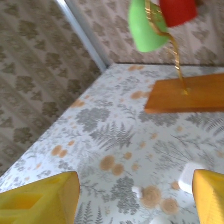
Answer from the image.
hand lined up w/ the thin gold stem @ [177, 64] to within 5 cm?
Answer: No.
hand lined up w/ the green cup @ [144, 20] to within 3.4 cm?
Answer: No.
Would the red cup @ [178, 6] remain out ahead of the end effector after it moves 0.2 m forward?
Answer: Yes.
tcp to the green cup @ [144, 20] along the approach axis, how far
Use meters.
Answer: 0.360 m.
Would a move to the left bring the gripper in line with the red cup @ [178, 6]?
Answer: No.
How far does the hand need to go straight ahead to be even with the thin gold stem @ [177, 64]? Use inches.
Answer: 15.0 in.
